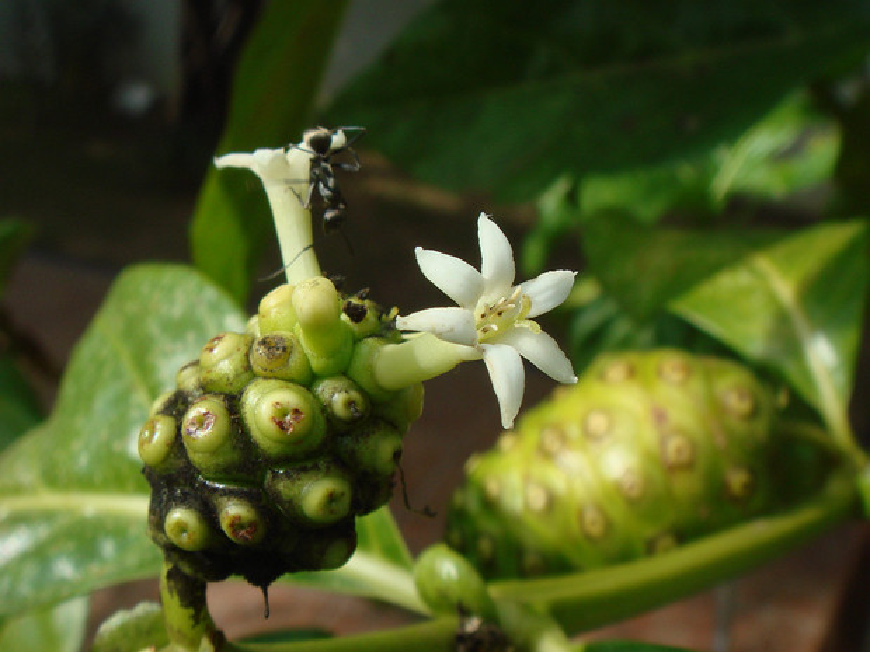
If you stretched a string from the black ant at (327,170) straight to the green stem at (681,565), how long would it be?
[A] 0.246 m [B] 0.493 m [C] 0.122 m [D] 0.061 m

[D] 0.061 m

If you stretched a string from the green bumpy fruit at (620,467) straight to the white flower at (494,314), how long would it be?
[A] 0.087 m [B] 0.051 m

[B] 0.051 m

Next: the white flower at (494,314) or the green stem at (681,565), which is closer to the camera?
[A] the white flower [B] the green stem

[A] the white flower

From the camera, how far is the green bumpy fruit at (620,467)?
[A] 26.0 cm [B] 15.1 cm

[B] 15.1 cm

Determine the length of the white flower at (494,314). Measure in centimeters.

1.6 cm

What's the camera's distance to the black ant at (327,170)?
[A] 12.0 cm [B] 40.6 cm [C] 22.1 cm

[A] 12.0 cm

